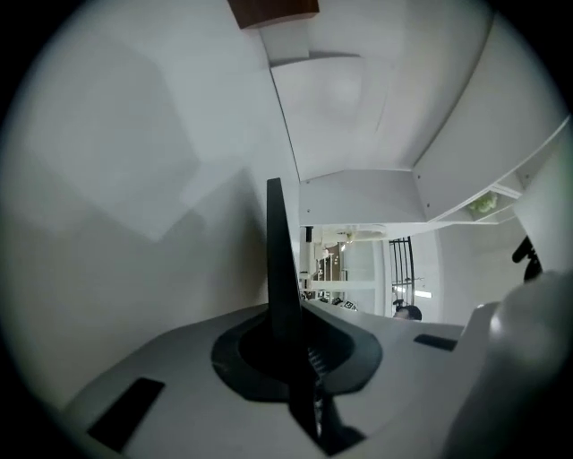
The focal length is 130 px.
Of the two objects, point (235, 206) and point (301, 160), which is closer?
point (235, 206)

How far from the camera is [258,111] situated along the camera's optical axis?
0.475 ft

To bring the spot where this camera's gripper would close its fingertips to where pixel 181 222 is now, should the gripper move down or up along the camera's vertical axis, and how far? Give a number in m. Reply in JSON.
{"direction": "up", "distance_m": 0.058}

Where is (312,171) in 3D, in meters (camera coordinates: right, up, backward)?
(0.090, 0.234, -0.496)

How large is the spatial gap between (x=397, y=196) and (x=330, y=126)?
0.366 metres

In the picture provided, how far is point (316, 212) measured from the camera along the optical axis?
49.3 cm

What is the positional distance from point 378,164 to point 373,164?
2.0 cm

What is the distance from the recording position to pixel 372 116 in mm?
274

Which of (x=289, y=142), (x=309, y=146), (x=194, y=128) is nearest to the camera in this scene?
(x=194, y=128)

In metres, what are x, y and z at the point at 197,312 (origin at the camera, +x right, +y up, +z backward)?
(-0.058, -0.050, -0.068)

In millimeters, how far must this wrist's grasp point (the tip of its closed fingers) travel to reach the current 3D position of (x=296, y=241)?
332

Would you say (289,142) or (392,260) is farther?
(392,260)

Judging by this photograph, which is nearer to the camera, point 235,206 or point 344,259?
point 235,206

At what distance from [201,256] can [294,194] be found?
360mm

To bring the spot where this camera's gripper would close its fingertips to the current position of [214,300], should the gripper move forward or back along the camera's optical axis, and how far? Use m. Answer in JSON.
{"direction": "back", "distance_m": 0.027}

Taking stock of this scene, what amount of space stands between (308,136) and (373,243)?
3999 millimetres

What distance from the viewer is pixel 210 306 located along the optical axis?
0.079 metres

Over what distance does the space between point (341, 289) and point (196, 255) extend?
13.309ft

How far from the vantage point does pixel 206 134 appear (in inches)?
2.85

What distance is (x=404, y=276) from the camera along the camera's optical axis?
3345mm

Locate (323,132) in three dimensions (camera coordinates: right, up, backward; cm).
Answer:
(9.8, 28.8, -33.4)

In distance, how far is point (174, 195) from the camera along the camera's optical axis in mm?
57

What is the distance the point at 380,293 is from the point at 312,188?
3979 millimetres

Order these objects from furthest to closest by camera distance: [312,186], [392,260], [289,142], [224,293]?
1. [392,260]
2. [312,186]
3. [289,142]
4. [224,293]

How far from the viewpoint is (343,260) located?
4.434m

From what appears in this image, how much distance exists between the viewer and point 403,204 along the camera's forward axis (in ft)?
1.395

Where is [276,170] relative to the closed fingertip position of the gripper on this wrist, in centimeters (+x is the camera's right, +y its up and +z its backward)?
(-3.2, 16.3, -12.0)
